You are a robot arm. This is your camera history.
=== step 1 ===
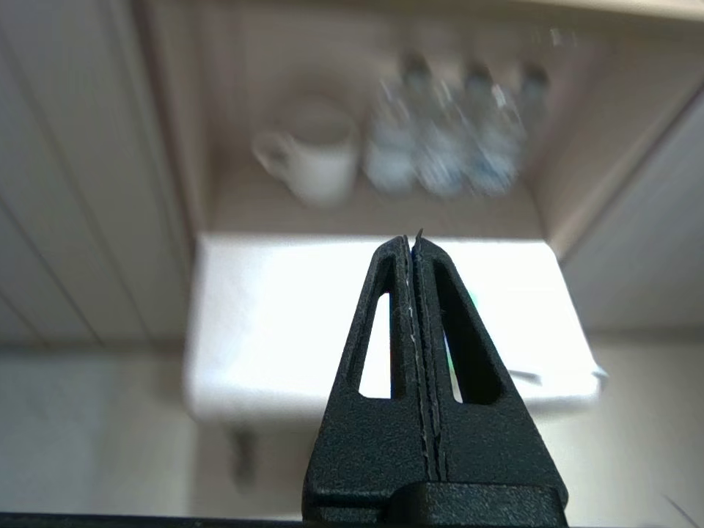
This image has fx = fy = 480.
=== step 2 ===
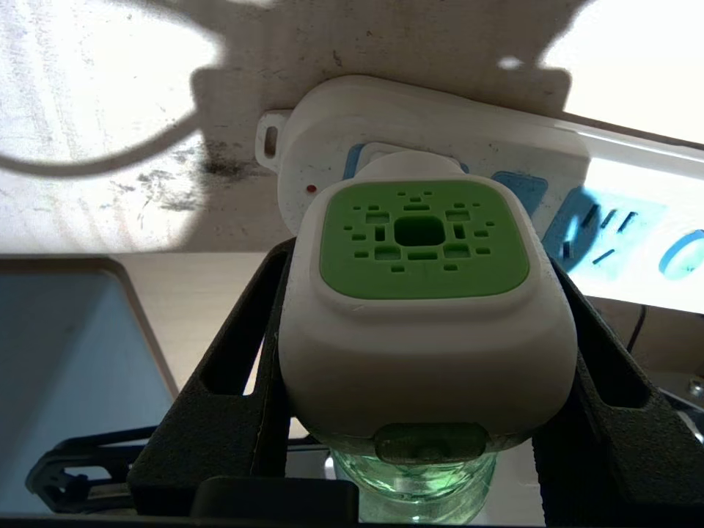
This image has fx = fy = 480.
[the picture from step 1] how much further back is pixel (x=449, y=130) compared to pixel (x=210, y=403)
8.6 cm
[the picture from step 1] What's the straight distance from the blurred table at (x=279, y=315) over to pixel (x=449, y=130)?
30.3 cm
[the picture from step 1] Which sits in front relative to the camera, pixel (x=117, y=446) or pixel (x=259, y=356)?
pixel (x=259, y=356)
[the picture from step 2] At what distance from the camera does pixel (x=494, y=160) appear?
13.6 cm
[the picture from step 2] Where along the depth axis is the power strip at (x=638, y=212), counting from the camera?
14.8 cm
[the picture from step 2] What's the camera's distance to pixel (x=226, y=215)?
17.6 cm
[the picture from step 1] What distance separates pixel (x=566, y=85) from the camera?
59.4 cm
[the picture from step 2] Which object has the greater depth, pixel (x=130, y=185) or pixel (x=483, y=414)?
pixel (x=130, y=185)
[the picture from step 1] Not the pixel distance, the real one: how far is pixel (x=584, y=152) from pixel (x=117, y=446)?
110.7 cm
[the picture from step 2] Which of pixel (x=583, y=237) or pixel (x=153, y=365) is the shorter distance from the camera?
pixel (x=583, y=237)
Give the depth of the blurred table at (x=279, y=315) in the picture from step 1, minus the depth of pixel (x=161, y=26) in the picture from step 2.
41.2 cm
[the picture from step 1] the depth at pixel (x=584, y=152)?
58.7 cm
